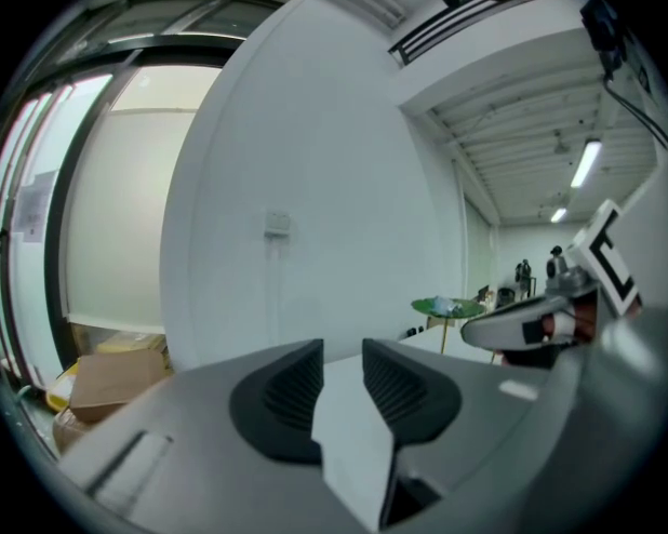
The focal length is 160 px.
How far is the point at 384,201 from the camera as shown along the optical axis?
0.828 m

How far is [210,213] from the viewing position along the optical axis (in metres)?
0.433

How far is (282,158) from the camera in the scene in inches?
21.35

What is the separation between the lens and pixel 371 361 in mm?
90

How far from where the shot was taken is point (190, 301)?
40.5cm

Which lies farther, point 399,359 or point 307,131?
point 307,131

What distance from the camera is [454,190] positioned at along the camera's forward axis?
1.473m

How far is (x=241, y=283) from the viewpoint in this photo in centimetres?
49.6

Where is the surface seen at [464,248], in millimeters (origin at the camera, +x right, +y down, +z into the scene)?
(1472, -204, 1537)

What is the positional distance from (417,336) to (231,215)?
94.7 centimetres

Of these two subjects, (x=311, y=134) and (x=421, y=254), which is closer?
(x=311, y=134)

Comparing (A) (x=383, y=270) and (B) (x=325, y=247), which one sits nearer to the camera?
(B) (x=325, y=247)

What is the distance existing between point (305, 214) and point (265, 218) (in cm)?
15.7

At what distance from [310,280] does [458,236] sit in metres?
1.719

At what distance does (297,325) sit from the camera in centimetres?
59.6

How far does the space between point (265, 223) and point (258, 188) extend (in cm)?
13.2

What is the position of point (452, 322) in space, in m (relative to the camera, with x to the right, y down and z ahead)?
(1.177, 0.569, 1.372)

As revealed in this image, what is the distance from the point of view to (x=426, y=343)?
647 millimetres

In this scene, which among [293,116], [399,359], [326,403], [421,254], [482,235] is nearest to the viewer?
[399,359]

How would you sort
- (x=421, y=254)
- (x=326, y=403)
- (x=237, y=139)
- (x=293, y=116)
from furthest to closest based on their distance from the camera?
(x=421, y=254)
(x=293, y=116)
(x=237, y=139)
(x=326, y=403)

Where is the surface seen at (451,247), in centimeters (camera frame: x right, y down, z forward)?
(112.1, -18.5, 134.6)

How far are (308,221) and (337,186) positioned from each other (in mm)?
222

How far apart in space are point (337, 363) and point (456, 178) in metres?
2.278
